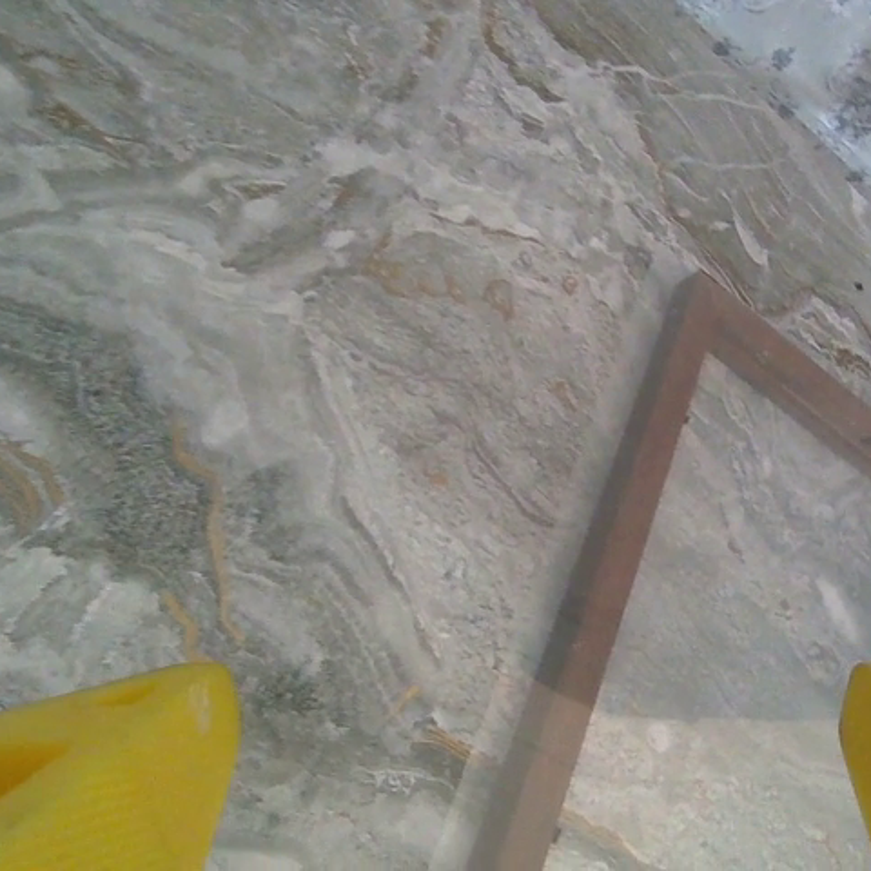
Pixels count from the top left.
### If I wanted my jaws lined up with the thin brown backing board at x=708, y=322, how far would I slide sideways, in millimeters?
Right: 76 mm.

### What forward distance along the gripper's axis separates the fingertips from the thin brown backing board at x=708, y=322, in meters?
Around 0.243 m.

